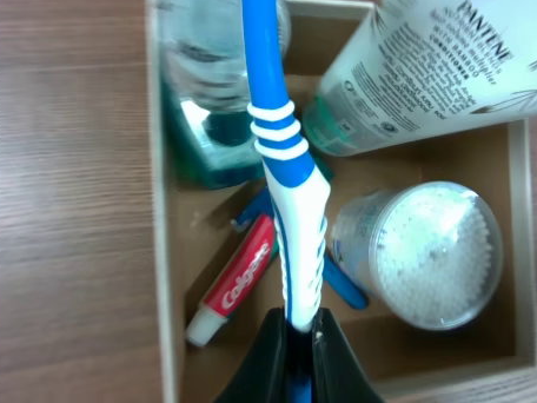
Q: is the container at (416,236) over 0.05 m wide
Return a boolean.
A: true
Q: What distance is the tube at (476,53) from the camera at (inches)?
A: approximately 4.6 in
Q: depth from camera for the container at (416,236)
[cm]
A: approximately 20.8 cm
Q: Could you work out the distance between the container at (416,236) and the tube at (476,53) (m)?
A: approximately 0.113 m
